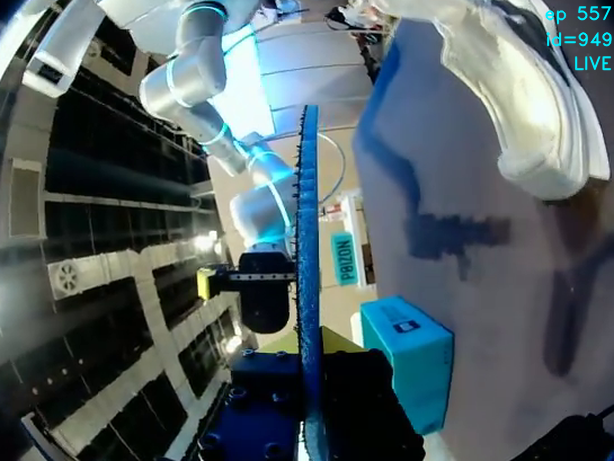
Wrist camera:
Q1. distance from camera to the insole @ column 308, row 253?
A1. 0.09 m

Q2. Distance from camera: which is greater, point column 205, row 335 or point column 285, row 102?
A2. point column 205, row 335

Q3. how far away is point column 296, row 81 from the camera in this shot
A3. 2.15 m

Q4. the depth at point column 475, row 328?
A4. 0.31 m

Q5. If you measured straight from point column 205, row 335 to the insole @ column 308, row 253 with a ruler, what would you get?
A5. 6.41 m

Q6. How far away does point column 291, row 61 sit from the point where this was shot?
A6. 2.11 m

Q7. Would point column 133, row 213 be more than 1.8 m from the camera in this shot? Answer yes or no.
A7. yes

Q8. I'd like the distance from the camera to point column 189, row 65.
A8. 0.33 m

